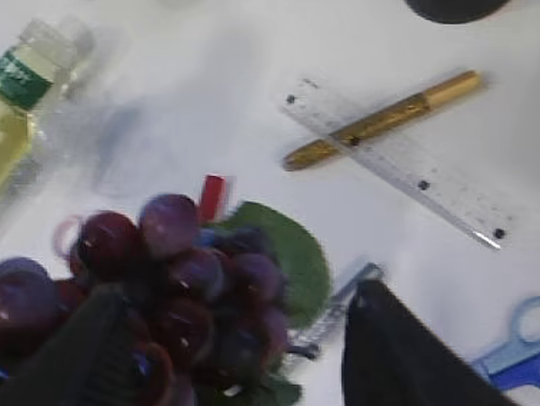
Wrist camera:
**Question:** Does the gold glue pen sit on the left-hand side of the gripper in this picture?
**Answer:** No

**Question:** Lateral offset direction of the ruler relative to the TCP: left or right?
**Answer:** Right

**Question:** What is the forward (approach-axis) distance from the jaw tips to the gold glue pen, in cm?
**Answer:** ~30.1 cm

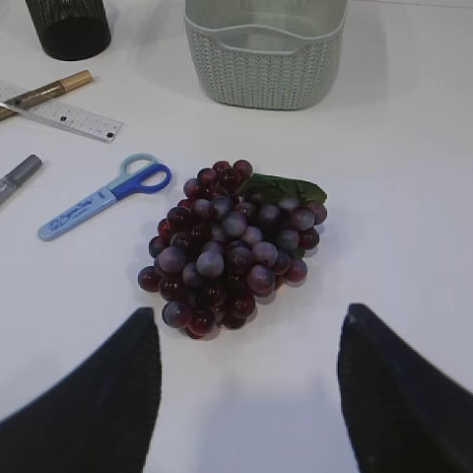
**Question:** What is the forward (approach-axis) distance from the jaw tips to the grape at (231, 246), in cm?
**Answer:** ~20.1 cm

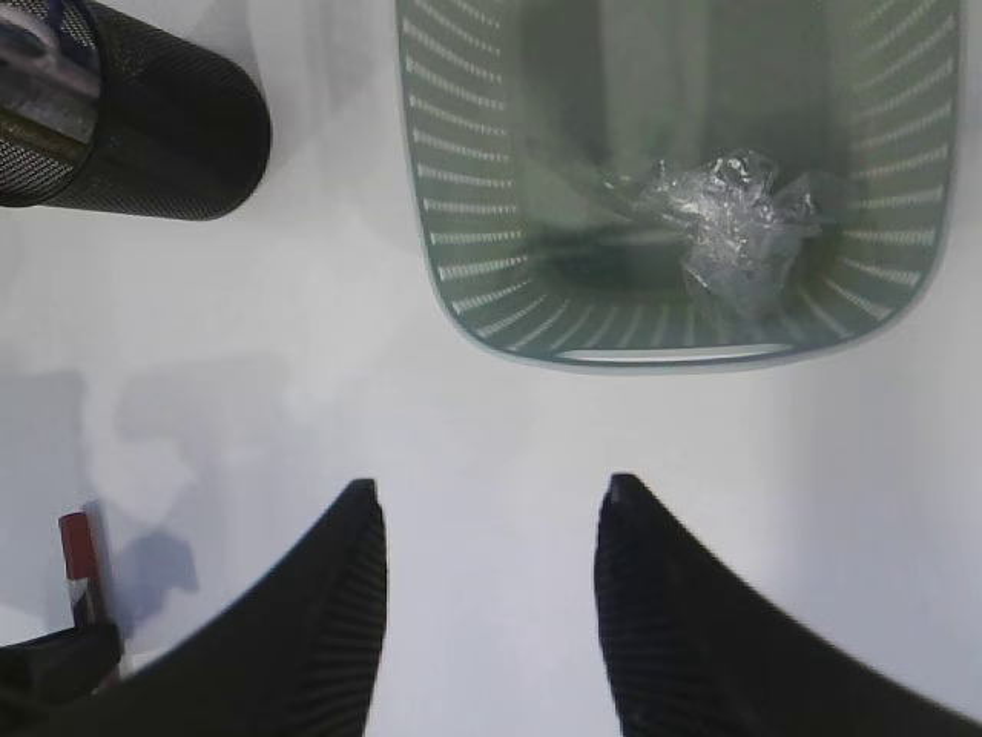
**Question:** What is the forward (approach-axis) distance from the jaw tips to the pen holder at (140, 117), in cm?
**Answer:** ~18.9 cm

